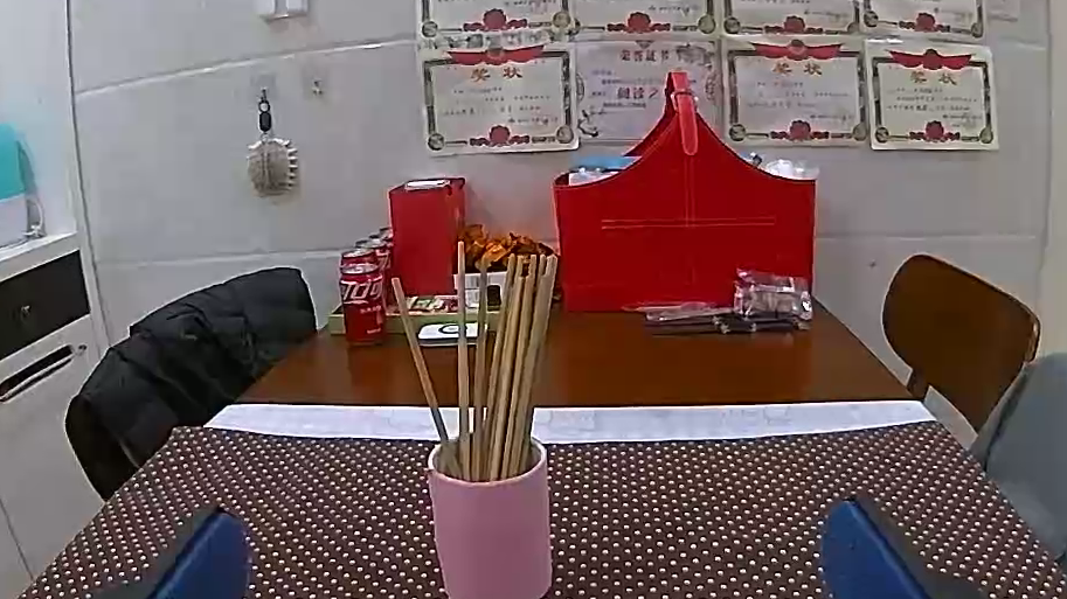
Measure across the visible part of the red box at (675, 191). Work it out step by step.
Real size ~ 41.1 cm
Opposite edges: (554, 195), (815, 187)
Size in pixels = sqrt((815 - 554)**2 + (195 - 187)**2) = 261 px
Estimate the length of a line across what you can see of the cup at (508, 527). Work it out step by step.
Real size ~ 7.7 cm
Opposite edges: (435, 530), (550, 526)
Size in pixels = sqrt((550 - 435)**2 + (530 - 526)**2) = 115 px
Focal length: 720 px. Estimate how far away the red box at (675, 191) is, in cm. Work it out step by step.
Depth = focal length * real size / size in pixels = 720 * 41.1 / 261 = 113.4 cm
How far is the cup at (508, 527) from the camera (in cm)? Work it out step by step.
Depth = focal length * real size / size in pixels = 720 * 7.7 / 115 = 48.2 cm
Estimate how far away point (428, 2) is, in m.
1.222
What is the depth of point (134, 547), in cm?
53.1
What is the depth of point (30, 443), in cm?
119.4
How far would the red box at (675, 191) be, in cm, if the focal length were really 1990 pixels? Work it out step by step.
Depth = focal length * real size / size in pixels = 1990 * 41.1 / 261 = 313.4 cm
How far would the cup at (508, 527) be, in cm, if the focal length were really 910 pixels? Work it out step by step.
Depth = focal length * real size / size in pixels = 910 * 7.7 / 115 = 60.9 cm
